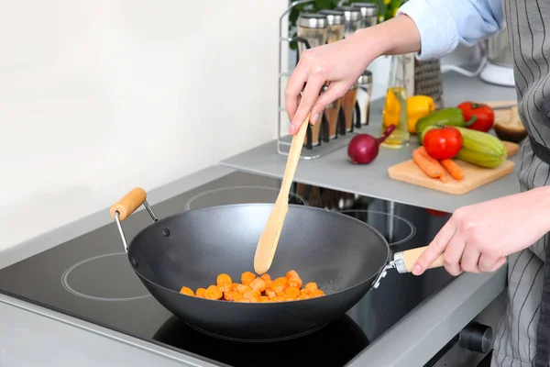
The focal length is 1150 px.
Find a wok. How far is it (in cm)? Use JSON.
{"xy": [234, 251], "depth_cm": 158.5}
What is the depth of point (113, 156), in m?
1.810
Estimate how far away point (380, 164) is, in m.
2.004
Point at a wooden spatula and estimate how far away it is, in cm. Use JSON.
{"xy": [280, 206], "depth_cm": 145.7}
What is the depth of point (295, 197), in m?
1.824
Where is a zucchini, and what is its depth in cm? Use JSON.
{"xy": [481, 149], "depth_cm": 193.5}
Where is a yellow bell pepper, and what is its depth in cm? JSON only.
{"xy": [412, 110], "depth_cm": 218.3}
